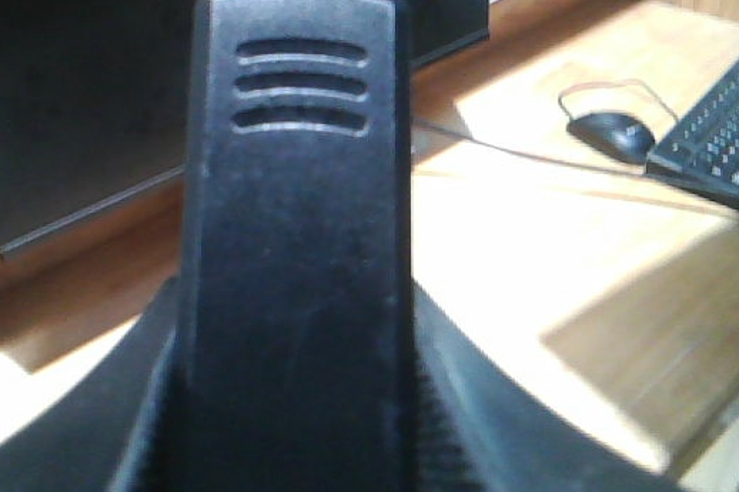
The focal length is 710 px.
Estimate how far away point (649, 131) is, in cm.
79.8
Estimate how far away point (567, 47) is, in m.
1.008
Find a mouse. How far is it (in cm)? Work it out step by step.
Location: (615, 134)
Endpoints: (581, 116), (648, 150)
Size in the image = √((648 - 581)² + (150 - 116)²) = 75 px
Real size ≈ 8.7 cm
Depth = focal length · real size / size in the image = 710 · 8.7 / 75 = 82.4 cm
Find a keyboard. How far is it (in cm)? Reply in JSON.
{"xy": [711, 156], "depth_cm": 74.3}
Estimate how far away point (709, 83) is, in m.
0.896
